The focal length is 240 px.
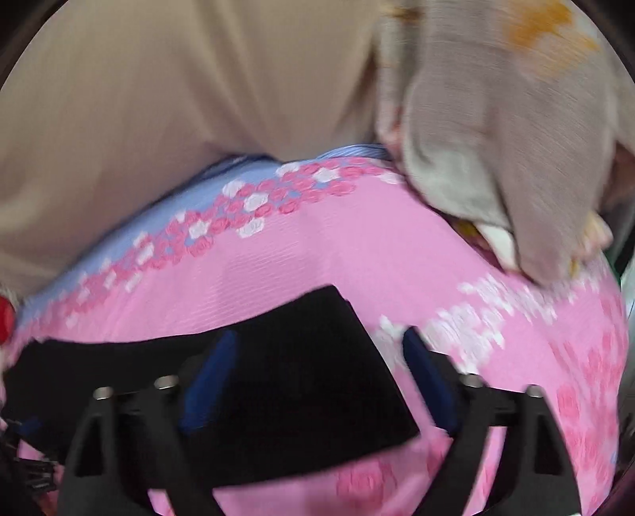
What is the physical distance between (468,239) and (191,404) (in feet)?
0.956

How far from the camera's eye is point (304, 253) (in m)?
0.245

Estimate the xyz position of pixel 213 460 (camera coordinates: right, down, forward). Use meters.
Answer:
(-0.072, 0.132, 0.117)

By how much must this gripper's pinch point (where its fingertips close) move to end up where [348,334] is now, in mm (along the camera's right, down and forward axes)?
(19, 10, 38)

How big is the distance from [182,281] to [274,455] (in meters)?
0.213

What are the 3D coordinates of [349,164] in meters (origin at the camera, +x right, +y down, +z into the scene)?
(0.044, -0.149, 0.334)

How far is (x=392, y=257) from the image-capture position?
0.219m

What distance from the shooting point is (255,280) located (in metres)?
0.234

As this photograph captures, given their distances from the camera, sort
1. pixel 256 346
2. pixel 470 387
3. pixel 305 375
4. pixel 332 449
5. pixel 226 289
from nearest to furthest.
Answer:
pixel 470 387 → pixel 332 449 → pixel 305 375 → pixel 256 346 → pixel 226 289

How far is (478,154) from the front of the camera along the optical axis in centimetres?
21.1

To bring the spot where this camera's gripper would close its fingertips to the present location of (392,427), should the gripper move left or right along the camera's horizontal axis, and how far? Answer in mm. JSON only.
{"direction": "right", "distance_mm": 43}

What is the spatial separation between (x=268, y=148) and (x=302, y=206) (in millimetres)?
135

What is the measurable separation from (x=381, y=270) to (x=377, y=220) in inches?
2.67

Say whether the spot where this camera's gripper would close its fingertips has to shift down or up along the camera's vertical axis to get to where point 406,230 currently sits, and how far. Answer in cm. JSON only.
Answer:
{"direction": "up", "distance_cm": 7.4}

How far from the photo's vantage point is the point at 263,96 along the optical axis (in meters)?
0.271

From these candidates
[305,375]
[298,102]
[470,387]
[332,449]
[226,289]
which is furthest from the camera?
[298,102]

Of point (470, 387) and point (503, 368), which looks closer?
point (470, 387)

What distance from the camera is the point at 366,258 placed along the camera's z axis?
0.736ft

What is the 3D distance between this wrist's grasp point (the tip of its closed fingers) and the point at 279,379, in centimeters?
5.4

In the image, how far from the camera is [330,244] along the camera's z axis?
245 millimetres

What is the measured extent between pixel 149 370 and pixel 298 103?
0.368 m

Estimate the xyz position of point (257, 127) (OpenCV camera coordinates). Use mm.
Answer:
(-91, -205, 312)

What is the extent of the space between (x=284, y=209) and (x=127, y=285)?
25.3 centimetres

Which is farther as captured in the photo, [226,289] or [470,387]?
[226,289]

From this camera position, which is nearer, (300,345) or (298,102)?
(300,345)

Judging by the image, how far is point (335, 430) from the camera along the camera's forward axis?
0.126 metres

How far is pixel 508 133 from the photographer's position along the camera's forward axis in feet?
0.527
